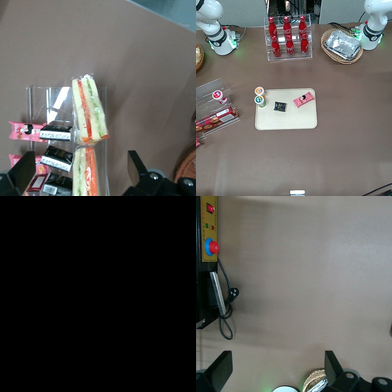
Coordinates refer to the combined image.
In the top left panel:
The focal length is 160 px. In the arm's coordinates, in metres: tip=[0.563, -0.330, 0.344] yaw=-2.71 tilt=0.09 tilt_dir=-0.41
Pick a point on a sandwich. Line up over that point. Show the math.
Sandwich: at (88, 113)
Where the gripper would land: (91, 126)
Error right in the picture ≈ -0.006 m
Error up in the picture ≈ 0.019 m
Picture right, in the arm's axes = (cos(yaw), sin(yaw)) = (cos(-2.71), sin(-2.71)) = (-0.908, -0.418)
Picture up, in the arm's axes = (-sin(yaw), cos(yaw)) = (0.418, -0.908)
Move = error right × picture right + error up × picture up = -0.006 × (-0.908, -0.418) + 0.019 × (0.418, -0.908) = (0.013, -0.015) m
Target = tip + move = (0.563, -0.330) + (0.013, -0.015) = (0.576, -0.345) m
Distance to move = √(0.013² + (-0.015)²) = 0.01985 m
Lined up before the move (within 0.02 m)? 0.01985 < 0.02, so yes
